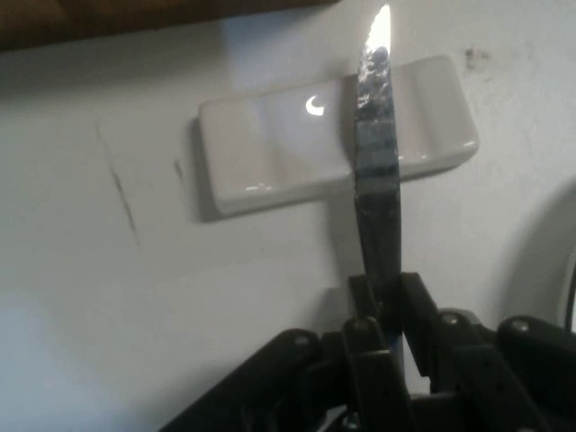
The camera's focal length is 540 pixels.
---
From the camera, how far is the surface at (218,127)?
The surface at (218,127) is at a depth of 203mm.

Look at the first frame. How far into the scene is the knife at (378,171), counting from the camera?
From where the picture was taken, the knife at (378,171) is about 200mm away.

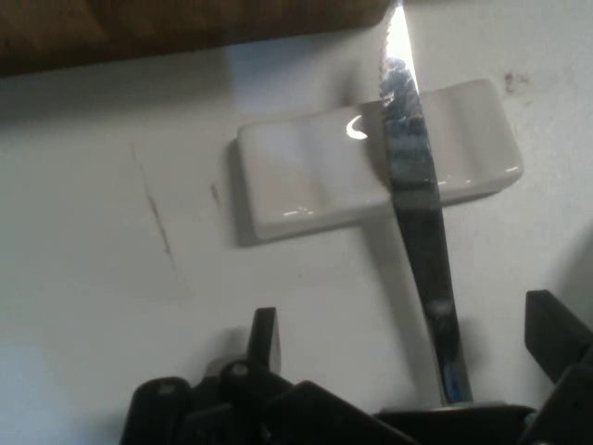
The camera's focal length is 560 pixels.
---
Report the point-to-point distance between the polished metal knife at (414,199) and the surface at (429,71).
The straight-line distance between the polished metal knife at (414,199) and the surface at (429,71) is 65mm.

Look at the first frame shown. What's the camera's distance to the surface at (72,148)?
Measured from the camera, the surface at (72,148) is 218mm away.

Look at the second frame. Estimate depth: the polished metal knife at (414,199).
Looking through the camera, the polished metal knife at (414,199) is about 202mm away.

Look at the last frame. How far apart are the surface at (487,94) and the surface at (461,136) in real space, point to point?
From the surface at (487,94) to the surface at (461,136) it is 20mm.

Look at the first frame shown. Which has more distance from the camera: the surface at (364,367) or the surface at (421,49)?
Ranking the surface at (421,49) and the surface at (364,367) by depth, the farther comes out as the surface at (421,49).

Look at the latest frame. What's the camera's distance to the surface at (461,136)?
The camera's distance to the surface at (461,136) comes out to 209mm.

